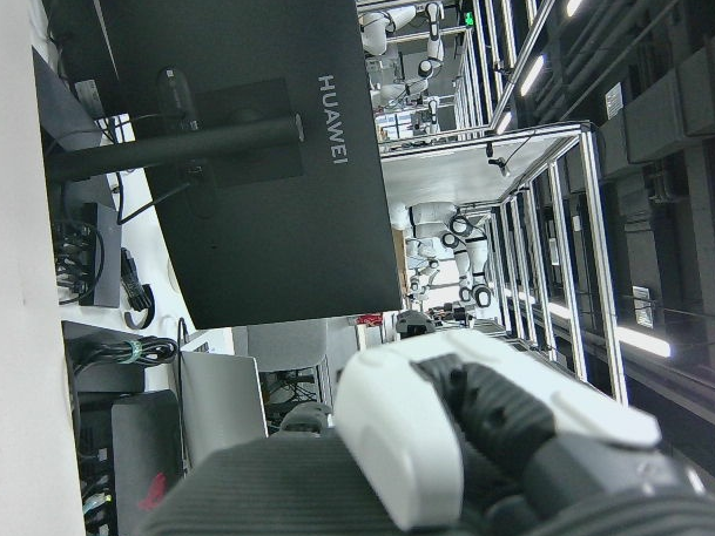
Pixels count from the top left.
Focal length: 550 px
1. Looking at this photo, what's the depth of the spot at <213, 355>?
Approx. 91.7 cm.
2. what depth is the spot at <33, 204> at
Approx. 55.1 cm.
3. Could you work out the distance between the spot at <649, 479> and the spot at <117, 252>?
Approx. 79.5 cm.
4. Which of these two is further from the camera: the spot at <262, 237>, the spot at <605, 433>?
The spot at <262, 237>.
5. I need to know: is the spot at <117, 252> nearer the camera than the spot at <437, 425> is?
Nope.
6. Guess how far the spot at <649, 479> is from the lens.
Approx. 7.4 cm.
